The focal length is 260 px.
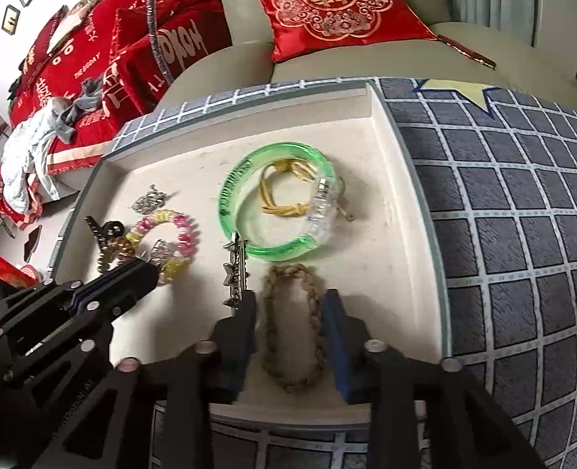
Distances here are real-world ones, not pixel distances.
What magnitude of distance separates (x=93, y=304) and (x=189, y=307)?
0.062m

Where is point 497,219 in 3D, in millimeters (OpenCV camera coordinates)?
(135, -9, 127)

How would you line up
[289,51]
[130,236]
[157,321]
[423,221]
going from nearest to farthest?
[423,221] → [157,321] → [130,236] → [289,51]

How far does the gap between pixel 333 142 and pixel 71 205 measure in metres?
1.934

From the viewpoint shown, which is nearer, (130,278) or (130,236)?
(130,278)

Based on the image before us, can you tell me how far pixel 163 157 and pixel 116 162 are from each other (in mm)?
66

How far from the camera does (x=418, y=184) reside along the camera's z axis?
0.118 m

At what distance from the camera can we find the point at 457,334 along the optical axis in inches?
4.19

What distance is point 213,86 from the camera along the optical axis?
0.436m

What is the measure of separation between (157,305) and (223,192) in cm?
8.8

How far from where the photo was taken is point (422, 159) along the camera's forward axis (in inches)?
6.41

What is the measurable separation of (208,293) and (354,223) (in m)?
0.098

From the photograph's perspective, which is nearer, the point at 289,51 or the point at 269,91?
the point at 269,91

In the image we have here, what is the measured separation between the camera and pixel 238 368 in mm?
74

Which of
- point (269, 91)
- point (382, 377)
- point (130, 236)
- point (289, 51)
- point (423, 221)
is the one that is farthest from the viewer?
point (289, 51)

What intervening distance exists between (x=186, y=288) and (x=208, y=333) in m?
0.034

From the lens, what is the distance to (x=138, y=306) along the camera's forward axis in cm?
16.0

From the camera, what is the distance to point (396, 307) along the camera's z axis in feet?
0.400

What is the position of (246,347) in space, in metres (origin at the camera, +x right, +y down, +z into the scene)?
(-0.015, 0.040, 0.086)

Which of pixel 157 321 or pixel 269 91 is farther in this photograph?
pixel 269 91

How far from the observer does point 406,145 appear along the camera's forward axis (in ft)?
0.564

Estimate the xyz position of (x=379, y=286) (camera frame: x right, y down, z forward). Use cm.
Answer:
(4.8, 2.8, 13.0)

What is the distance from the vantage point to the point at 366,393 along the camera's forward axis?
0.065 meters
